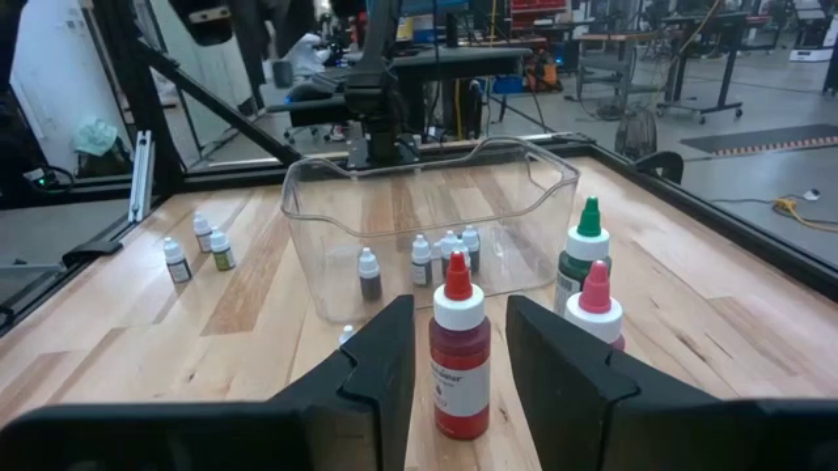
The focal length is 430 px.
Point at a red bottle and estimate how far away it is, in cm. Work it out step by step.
Location: (461, 327)
Endpoints: (431, 346), (490, 346)
Apparent span = 490 - 431 = 59 px
Actual span ~ 3.2 cm
Distance from the camera = focal length * actual span / apparent span = 430 * 3.2 / 59 = 23.3 cm
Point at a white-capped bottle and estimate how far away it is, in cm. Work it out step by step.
Location: (173, 250)
Endpoints: (166, 237), (183, 281)
Apparent span = sqrt((183 - 166)**2 + (281 - 237)**2) = 47 px
Actual span ~ 5.0 cm
Distance from the camera = focal length * actual span / apparent span = 430 * 5.0 / 47 = 45.7 cm
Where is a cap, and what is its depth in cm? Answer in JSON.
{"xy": [368, 262], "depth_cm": 31.9}
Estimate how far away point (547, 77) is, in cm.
361.6
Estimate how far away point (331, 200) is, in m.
0.414
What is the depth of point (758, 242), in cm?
42.2
